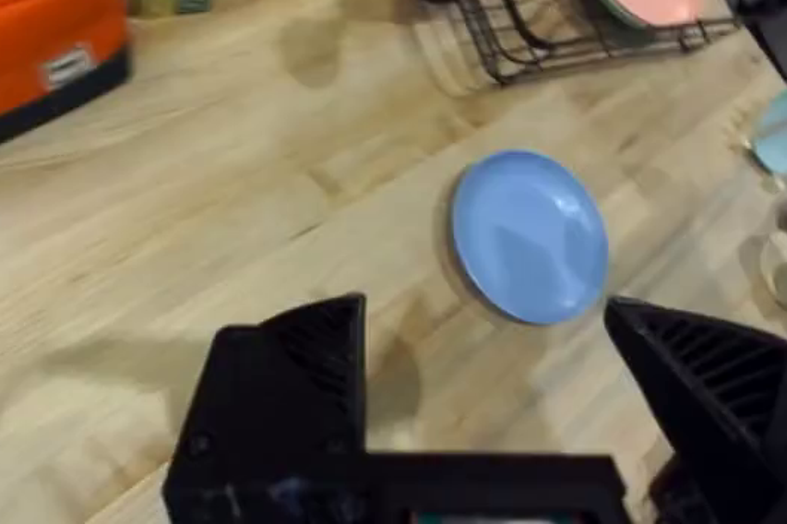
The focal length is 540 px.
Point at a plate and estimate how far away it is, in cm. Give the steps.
Position in the image: (530, 241)
Endpoints: (489, 156), (570, 317)
Apparent span = √((570 − 489)² + (317 − 156)²) = 180 px
True span ≈ 17.6 cm
Distance = focal length × true span ÷ apparent span = 540 × 17.6 ÷ 180 = 52.8 cm
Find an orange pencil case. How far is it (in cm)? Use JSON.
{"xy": [5, 63], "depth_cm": 35.3}
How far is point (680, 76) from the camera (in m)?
0.699
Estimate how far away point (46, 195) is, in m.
0.405
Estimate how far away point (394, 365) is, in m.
0.467
